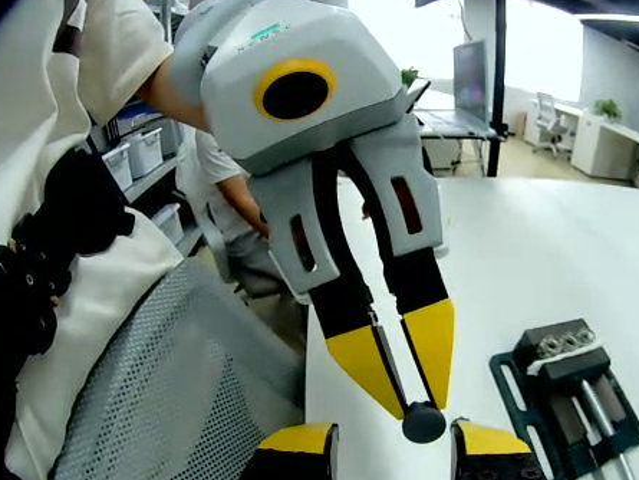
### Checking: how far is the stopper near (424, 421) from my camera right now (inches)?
4.0 in

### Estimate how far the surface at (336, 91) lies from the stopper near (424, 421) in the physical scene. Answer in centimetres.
12.7 cm

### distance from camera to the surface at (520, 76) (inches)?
136.9 in

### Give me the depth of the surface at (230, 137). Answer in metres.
0.107 m

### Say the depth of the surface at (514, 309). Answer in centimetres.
30.1 cm

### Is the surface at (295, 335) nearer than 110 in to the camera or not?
yep

